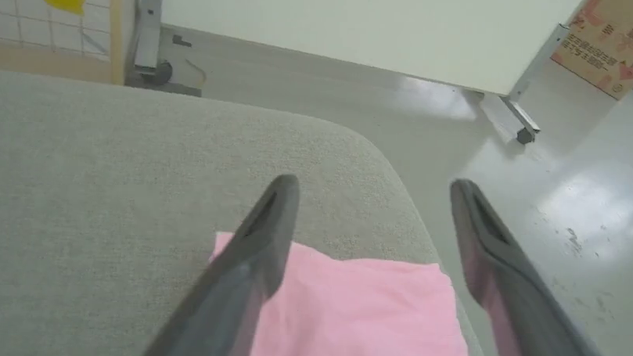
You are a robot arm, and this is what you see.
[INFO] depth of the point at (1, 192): 24.2 cm
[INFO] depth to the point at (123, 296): 22.0 cm
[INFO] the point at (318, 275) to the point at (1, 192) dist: 19.2 cm
